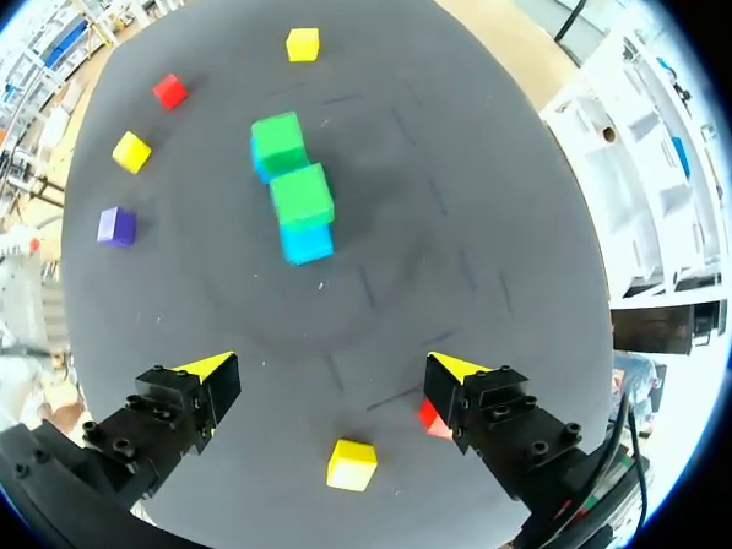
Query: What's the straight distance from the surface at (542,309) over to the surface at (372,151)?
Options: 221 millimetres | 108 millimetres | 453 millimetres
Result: 221 millimetres
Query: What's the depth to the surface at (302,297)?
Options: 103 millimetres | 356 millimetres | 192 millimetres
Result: 192 millimetres
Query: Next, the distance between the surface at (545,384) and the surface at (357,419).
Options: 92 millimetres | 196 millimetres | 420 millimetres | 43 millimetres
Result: 196 millimetres
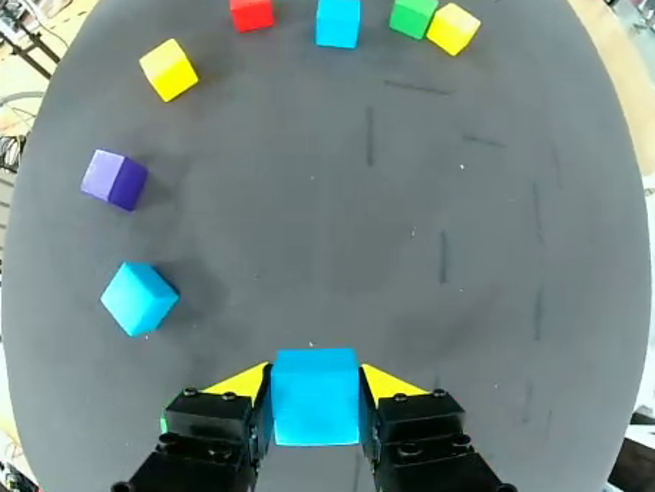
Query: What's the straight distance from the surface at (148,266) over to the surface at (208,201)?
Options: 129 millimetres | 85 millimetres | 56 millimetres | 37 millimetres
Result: 56 millimetres
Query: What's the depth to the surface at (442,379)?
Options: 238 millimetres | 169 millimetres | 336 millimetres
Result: 169 millimetres
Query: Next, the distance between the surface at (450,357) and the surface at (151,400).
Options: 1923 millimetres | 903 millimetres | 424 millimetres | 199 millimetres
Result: 199 millimetres
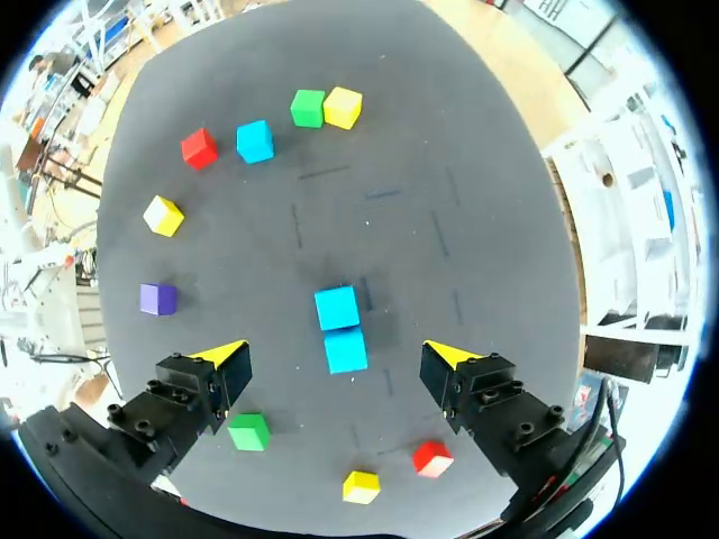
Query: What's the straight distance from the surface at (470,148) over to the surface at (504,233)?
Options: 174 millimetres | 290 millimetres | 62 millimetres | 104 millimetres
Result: 104 millimetres
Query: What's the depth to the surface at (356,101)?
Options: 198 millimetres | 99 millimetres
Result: 198 millimetres
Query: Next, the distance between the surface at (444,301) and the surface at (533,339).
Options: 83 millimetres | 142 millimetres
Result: 142 millimetres
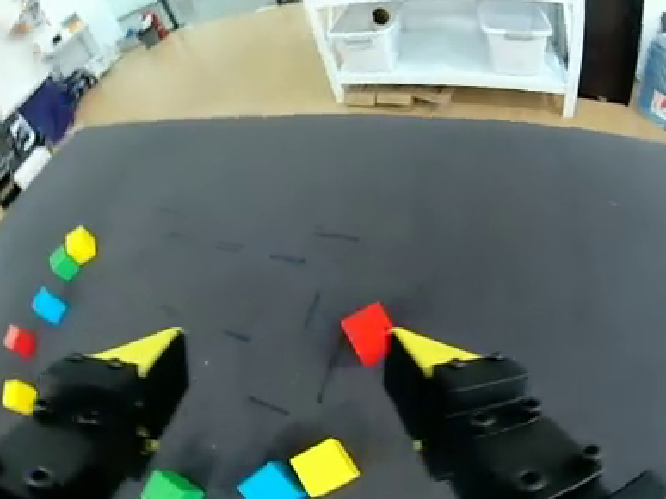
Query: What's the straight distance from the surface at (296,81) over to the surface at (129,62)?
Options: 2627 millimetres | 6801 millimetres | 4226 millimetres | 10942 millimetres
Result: 2627 millimetres
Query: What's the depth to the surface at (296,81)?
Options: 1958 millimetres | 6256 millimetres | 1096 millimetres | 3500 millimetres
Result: 1958 millimetres
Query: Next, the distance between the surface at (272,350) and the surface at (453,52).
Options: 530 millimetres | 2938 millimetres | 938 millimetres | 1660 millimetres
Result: 1660 millimetres
